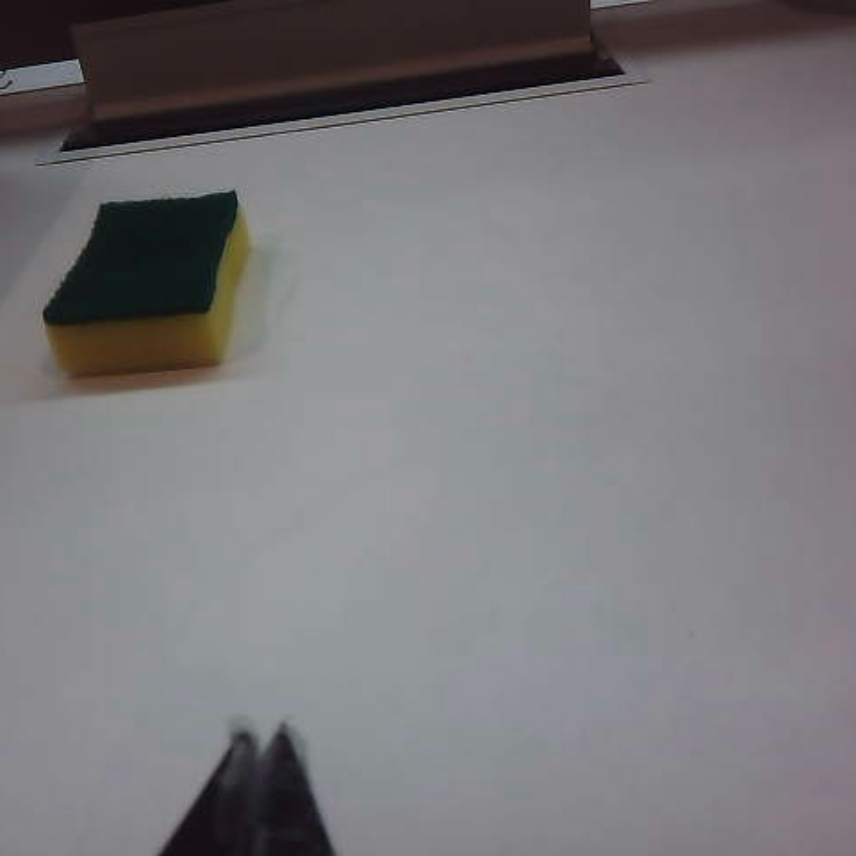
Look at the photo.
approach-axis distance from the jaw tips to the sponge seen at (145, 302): 247 mm
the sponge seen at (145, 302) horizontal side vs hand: left
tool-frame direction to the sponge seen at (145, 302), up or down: down
